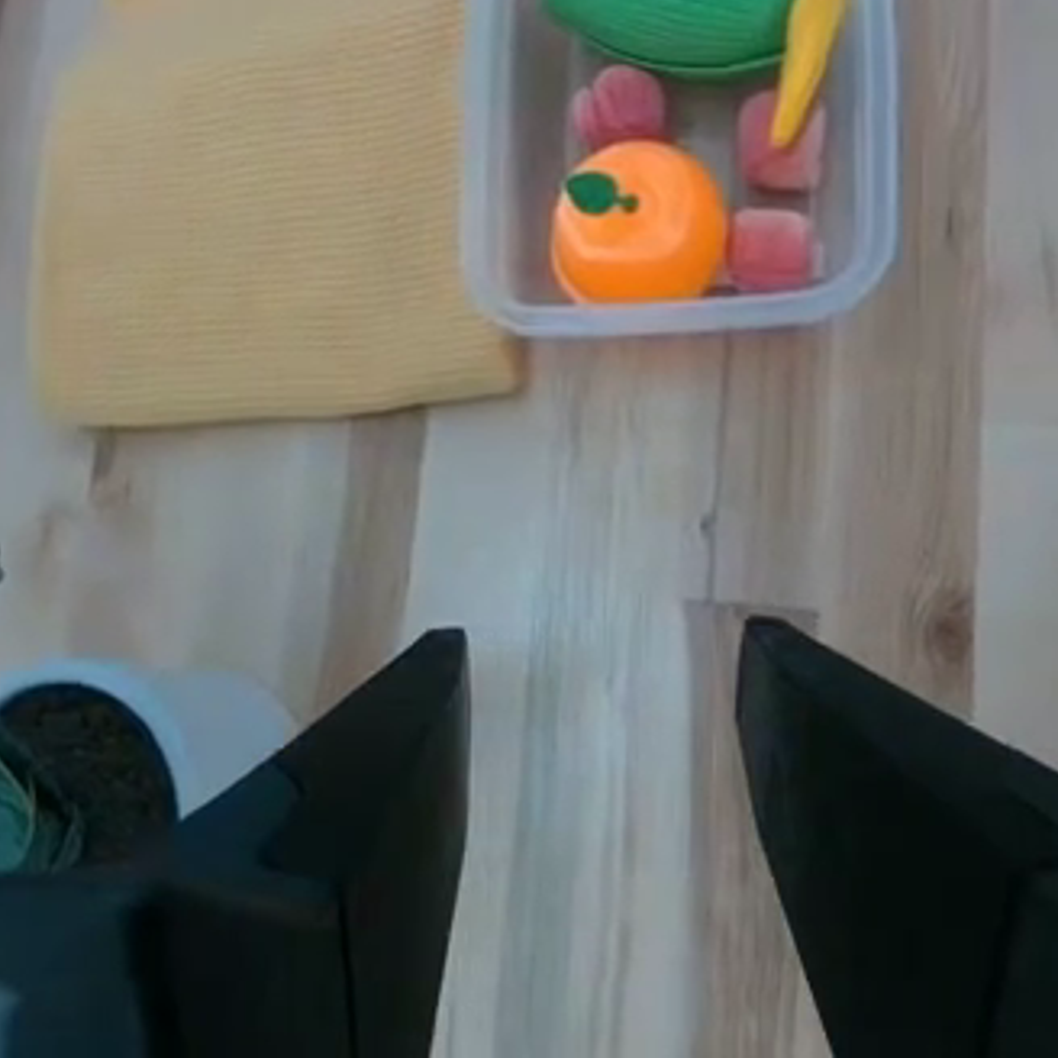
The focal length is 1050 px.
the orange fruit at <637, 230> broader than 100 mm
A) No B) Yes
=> A
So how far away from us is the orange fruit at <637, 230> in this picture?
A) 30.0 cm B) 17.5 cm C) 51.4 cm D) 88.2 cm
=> A
